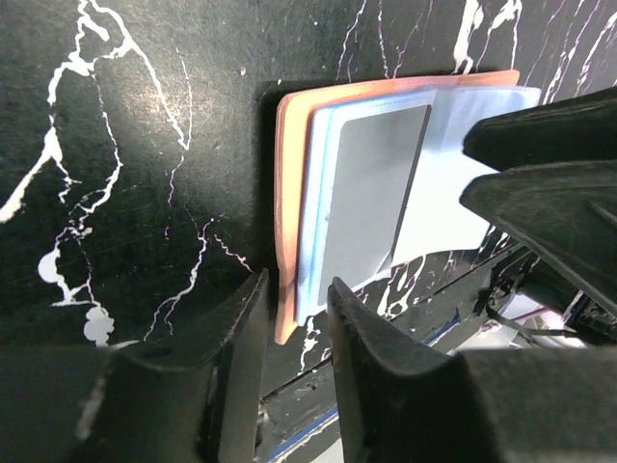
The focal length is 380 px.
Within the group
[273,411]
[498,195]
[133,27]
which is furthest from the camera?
[273,411]

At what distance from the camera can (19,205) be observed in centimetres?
8.6

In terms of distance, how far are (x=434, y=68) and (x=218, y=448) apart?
0.527 feet

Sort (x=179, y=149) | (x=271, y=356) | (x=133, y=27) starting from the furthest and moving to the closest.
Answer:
1. (x=271, y=356)
2. (x=179, y=149)
3. (x=133, y=27)

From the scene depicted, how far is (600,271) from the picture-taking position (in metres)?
0.118

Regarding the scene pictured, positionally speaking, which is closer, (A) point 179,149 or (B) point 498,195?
(A) point 179,149

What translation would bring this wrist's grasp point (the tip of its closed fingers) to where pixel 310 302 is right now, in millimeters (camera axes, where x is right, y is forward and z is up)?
(6, 14, -10)

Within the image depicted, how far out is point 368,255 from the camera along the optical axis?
178 mm

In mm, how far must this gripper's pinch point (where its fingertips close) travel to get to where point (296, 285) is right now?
6

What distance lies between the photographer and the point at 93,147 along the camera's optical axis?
90mm

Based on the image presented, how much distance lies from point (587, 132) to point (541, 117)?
16mm

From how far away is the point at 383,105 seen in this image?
13.4 cm

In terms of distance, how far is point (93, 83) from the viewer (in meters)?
0.084

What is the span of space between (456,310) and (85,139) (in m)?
0.362

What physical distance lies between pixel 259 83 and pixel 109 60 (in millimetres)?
41

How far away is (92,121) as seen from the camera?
0.087 m

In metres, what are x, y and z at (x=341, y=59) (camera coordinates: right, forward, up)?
(0.013, 0.126, 0.059)

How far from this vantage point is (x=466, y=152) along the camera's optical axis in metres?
0.159

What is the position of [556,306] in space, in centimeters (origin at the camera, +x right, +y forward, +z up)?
(29.1, 42.6, -8.2)

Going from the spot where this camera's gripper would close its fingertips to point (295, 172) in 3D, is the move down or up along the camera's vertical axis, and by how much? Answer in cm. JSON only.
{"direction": "up", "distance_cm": 3.9}

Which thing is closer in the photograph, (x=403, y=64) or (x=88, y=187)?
(x=88, y=187)

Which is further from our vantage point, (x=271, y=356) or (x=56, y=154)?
(x=271, y=356)

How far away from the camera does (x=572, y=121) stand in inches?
5.24

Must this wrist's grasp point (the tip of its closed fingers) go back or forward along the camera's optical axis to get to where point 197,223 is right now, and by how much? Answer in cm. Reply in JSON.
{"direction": "back", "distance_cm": 2.9}

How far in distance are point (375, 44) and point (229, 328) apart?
108 millimetres

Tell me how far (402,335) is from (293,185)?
6.1cm

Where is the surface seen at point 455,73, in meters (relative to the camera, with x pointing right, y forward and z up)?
(0.071, 0.173, 0.074)
